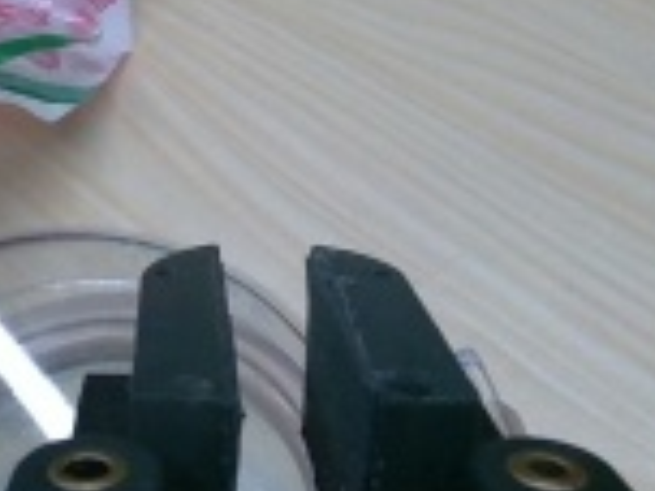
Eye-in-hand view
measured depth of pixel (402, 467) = 8 centimeters
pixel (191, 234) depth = 28 centimeters
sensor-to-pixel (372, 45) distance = 33 centimeters
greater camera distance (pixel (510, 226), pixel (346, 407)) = pixel (510, 226)
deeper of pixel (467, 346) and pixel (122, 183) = pixel (122, 183)
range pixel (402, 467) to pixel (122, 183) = 23 centimeters
